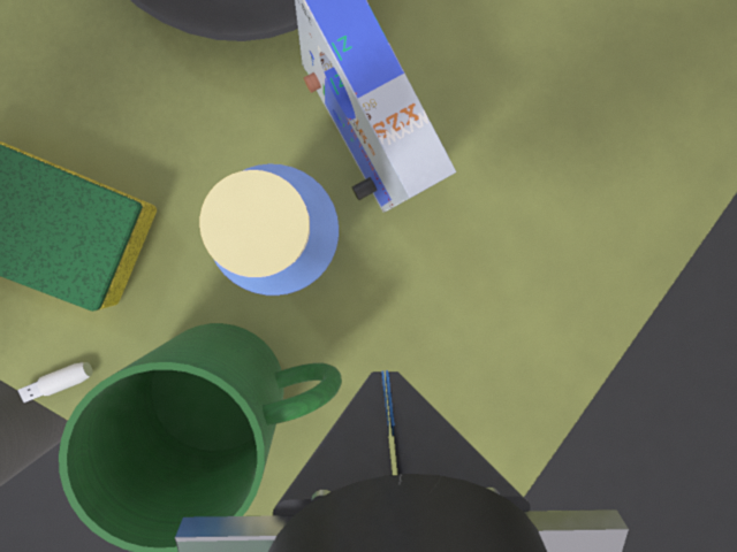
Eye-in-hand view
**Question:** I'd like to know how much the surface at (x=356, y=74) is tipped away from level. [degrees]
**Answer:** 0°

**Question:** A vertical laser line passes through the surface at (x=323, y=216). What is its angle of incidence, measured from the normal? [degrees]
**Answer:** 69°

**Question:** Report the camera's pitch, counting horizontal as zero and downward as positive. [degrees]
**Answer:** 83°

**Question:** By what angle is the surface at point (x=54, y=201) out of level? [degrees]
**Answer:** 0°

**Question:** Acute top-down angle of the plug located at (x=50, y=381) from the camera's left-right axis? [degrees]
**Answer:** 22°

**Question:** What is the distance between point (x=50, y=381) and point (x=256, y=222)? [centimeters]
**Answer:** 21.7 centimetres

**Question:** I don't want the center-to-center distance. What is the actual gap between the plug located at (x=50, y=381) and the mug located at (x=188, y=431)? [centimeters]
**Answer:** 3.1 centimetres

